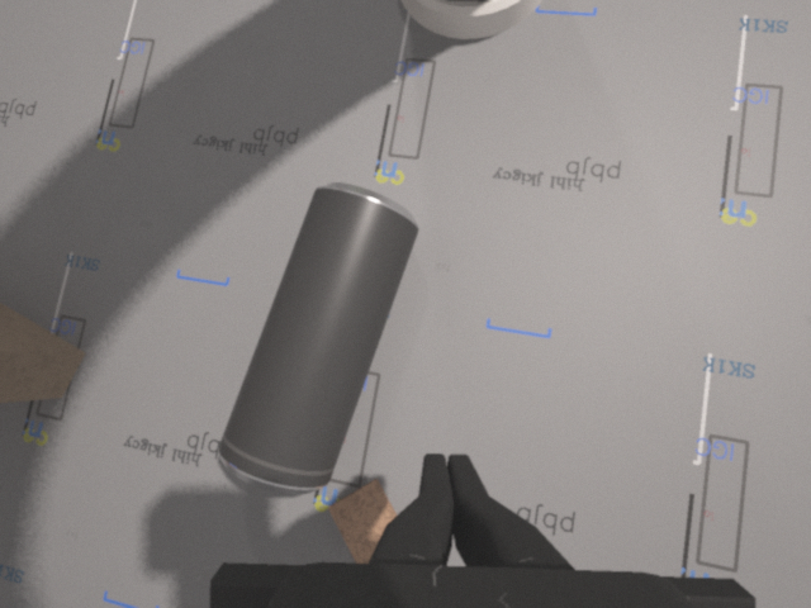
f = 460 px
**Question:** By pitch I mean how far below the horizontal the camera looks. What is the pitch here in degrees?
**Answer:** ~79°

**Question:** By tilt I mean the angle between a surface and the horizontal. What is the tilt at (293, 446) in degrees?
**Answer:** ~28°

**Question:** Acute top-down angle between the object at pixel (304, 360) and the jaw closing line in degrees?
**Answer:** ~72°

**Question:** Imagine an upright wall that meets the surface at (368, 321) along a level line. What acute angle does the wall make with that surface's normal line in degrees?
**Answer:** ~57°

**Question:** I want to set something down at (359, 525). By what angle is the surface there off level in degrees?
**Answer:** ~0°

